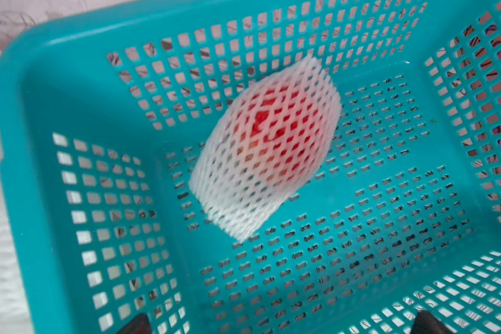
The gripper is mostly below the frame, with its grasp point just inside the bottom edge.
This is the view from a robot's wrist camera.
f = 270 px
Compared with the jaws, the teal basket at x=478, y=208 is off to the right.
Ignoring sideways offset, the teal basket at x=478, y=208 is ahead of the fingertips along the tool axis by 6.4 in.
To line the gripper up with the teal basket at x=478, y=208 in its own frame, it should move 7.6 in right and 2.1 in down.
